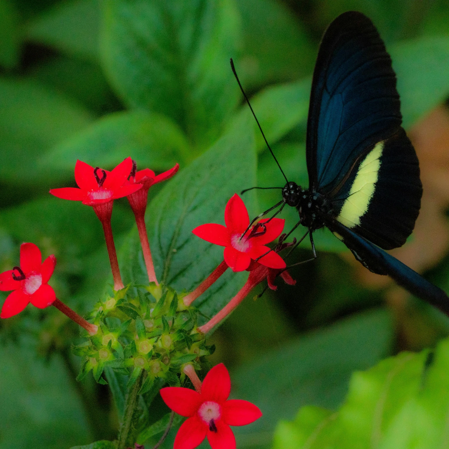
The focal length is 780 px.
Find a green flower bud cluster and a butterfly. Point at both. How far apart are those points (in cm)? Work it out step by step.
Green flower bud cluster: pixel (144, 337), depth ≈ 14.0 cm
Butterfly: pixel (359, 158), depth ≈ 17.7 cm
Offset across the image ≈ 5.8 cm
Depth offset = 17.7 - 14.0 = 3.7 cm
Straight-line distance = sqrt(offset across the image^2 + depth offset^2) = sqrt(5.8^2 + 3.7^2) = 6.9 cm
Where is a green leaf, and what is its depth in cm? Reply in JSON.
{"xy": [193, 212], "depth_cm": 16.5}
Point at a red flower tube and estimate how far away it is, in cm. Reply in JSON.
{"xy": [101, 199], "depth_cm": 14.8}
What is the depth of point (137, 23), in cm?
22.5
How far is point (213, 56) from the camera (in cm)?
22.3
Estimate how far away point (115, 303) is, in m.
0.145
